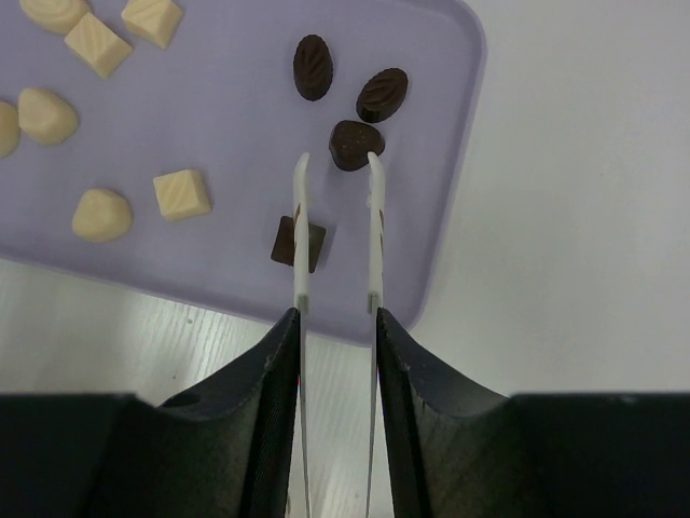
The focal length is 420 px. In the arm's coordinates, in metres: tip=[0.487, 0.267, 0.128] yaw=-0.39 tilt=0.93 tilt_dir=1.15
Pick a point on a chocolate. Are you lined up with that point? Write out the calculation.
Chocolate: pixel (182, 194)
Where the gripper would land if lowered straight down: (332, 304)
Error right in the picture ≈ -0.088 m
Error up in the picture ≈ 0.066 m
Picture right, in the arm's axes = (cos(yaw), sin(yaw)) = (cos(-0.39), sin(-0.39)) = (0.925, -0.380)
Picture up, in the arm's axes = (-sin(yaw), cos(yaw)) = (0.380, 0.925)
Move = error right × picture right + error up × picture up = -0.088 × (0.925, -0.380) + 0.066 × (0.380, 0.925) = (-0.056, 0.094) m
Goal = tip + move = (0.487, 0.267) + (-0.056, 0.094) = (0.431, 0.361) m
Distance to move = √((-0.056)² + 0.094²) = 0.109 m
Lined up (within 0.02 m)? 0.109 ≥ 0.02, so no
